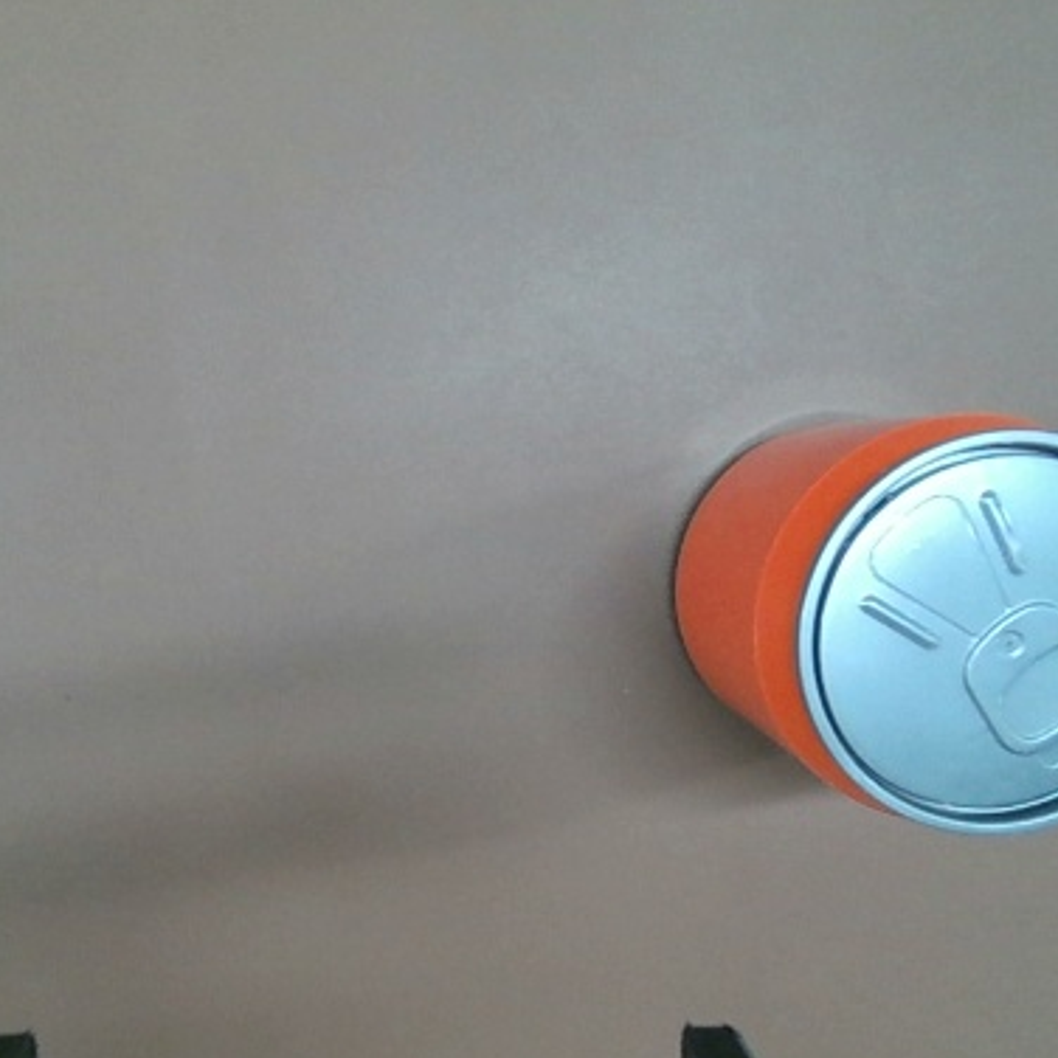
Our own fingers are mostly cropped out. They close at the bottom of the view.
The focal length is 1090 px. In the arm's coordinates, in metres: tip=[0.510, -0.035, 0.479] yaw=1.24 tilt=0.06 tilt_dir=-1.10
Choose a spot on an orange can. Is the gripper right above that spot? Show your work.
Orange can: pixel (949, 603)
Going straight down, the gripper lands at: (442, 620)
Error right in the picture ≈ 0.206 m
Error up in the picture ≈ 0.033 m
Picture right, in the arm's axes = (cos(yaw), sin(yaw)) = (cos(1.24), sin(1.24)) = (0.325, 0.946)
Picture up, in the arm's axes = (-sin(yaw), cos(yaw)) = (-0.946, 0.325)
Move = error right × picture right + error up × picture up = 0.206 × (0.325, 0.946) + 0.033 × (-0.946, 0.325) = (0.036, 0.206) m
Goal = tip + move = (0.510, -0.035) + (0.036, 0.206) = (0.546, 0.171) m
Length of the move = √(0.036² + 0.206²) = 0.209 m
Lined up (within 0.02 m)? 0.209 ≥ 0.02, so no
